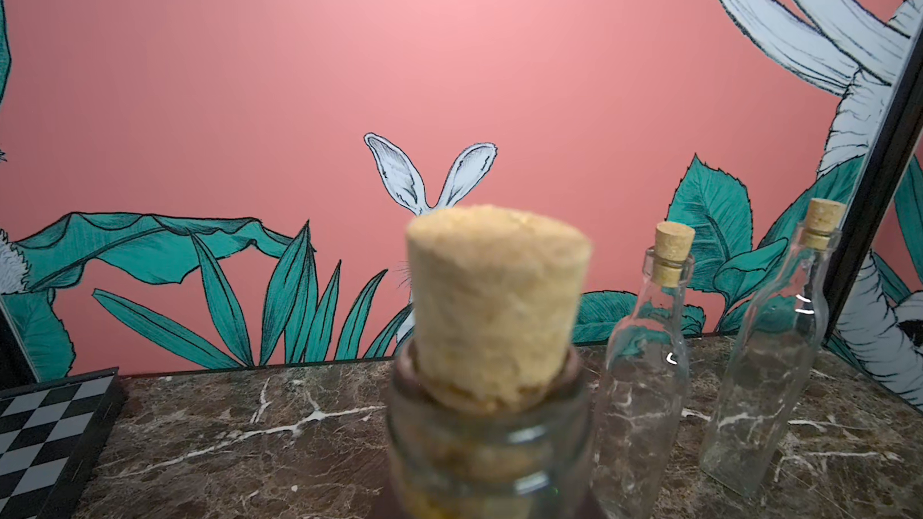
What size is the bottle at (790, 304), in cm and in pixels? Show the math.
Real size ≈ 27.2 cm
Edge pixels: (725, 485), (829, 200)
Size in the image = √((829 - 725)² + (485 - 200)²) = 303 px
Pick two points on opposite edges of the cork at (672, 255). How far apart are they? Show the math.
Real size ≈ 3.8 cm
Edge pixels: (670, 286), (676, 222)
Size in the image = √((676 - 670)² + (286 - 222)²) = 64 px
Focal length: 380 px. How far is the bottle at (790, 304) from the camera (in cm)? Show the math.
Depth = focal length × real size / size in the image = 380 × 27.2 / 303 = 34.1 cm
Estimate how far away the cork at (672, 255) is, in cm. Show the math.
Depth = focal length × real size / size in the image = 380 × 3.8 / 64 = 22.6 cm
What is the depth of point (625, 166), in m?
0.538
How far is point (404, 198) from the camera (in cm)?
50.1
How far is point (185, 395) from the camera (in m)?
0.467
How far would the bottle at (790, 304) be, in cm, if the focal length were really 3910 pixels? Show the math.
Depth = focal length × real size / size in the image = 3910 × 27.2 / 303 = 351.0 cm
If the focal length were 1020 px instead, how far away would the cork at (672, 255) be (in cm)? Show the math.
Depth = focal length × real size / size in the image = 1020 × 3.8 / 64 = 60.6 cm
